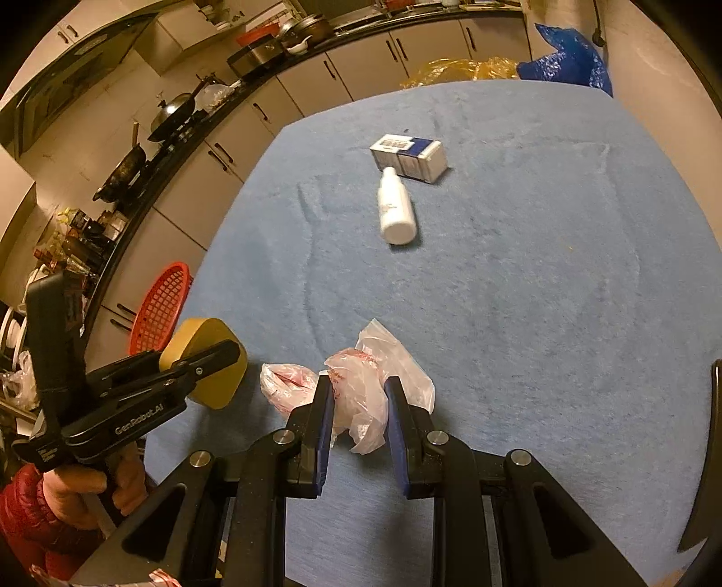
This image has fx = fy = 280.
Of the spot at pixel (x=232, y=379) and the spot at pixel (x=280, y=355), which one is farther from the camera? The spot at pixel (x=280, y=355).
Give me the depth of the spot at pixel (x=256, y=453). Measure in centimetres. Roughly 6.6cm.
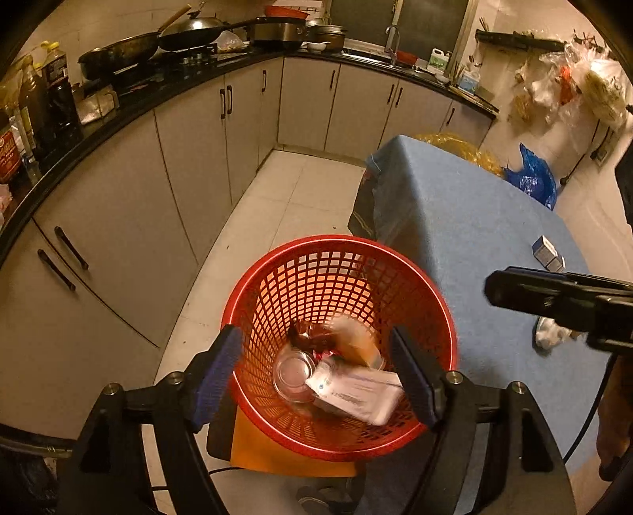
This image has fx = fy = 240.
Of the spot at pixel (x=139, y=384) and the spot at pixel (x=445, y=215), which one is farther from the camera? The spot at pixel (x=139, y=384).
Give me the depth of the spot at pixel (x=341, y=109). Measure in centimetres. Roughly 135.2cm.
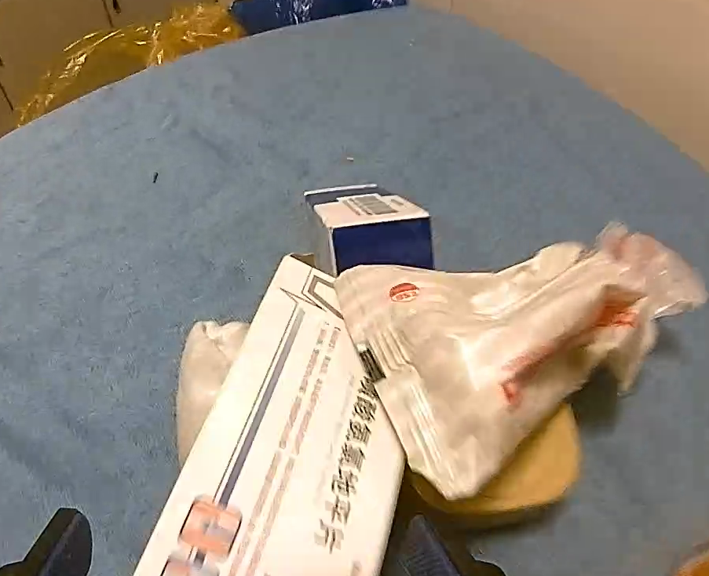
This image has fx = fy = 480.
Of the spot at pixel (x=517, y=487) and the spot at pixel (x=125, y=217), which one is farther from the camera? The spot at pixel (x=125, y=217).
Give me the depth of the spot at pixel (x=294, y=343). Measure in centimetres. Roughly 12.6cm.
